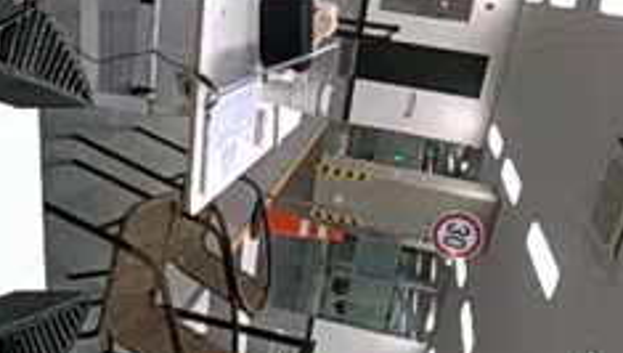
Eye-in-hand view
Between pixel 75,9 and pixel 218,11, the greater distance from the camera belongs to pixel 75,9.
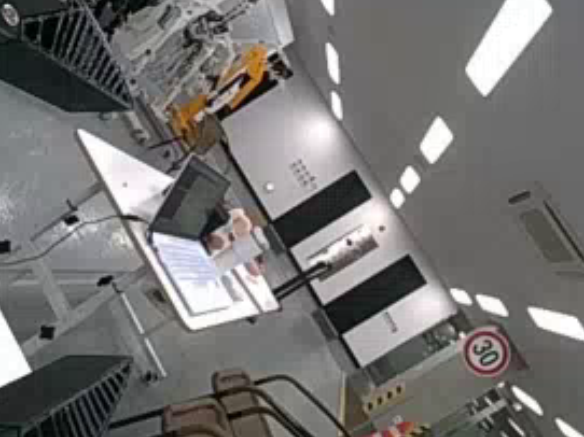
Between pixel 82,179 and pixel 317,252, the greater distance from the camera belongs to pixel 317,252.
